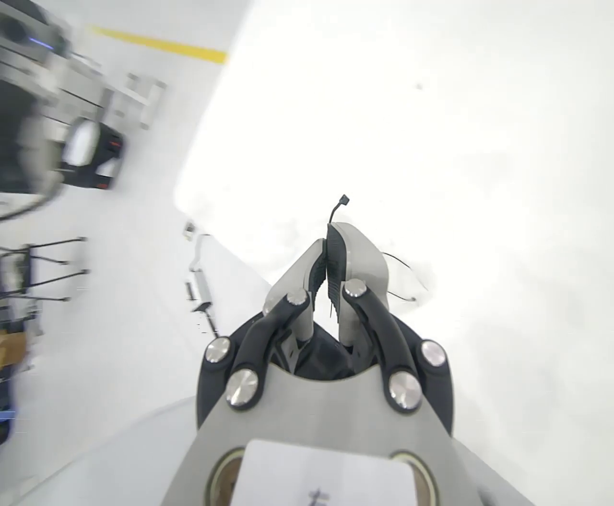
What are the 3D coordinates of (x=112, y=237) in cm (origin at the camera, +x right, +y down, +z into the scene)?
(-224.4, 1.3, 225.2)

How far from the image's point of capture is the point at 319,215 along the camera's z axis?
0.388 m

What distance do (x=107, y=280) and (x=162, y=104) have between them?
1.858 metres

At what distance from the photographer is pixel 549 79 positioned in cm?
25.8

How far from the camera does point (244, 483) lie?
0.044m

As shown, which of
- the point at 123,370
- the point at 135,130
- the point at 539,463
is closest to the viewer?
the point at 539,463

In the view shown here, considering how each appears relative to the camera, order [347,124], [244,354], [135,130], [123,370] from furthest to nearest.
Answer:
[135,130], [123,370], [347,124], [244,354]

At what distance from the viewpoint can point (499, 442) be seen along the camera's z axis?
0.247 metres

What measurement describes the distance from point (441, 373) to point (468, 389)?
28.6 cm

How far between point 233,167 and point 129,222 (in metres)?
2.356

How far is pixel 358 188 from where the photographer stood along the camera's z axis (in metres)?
0.359

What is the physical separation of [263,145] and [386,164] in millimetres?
281

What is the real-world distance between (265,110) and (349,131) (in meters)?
0.225

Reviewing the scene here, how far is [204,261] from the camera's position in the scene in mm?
1539

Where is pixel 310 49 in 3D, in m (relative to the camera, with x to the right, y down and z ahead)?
(-0.031, -0.388, 0.441)

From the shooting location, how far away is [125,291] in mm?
2008

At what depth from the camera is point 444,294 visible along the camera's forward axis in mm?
287

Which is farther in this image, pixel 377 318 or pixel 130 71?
pixel 130 71

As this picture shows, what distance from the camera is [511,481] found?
0.780 ft

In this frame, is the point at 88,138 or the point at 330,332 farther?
the point at 88,138

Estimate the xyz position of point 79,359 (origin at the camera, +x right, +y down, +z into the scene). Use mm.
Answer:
(-2652, 1320, 2290)

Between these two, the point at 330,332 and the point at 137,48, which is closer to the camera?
the point at 330,332

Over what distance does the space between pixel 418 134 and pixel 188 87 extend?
7.702 ft
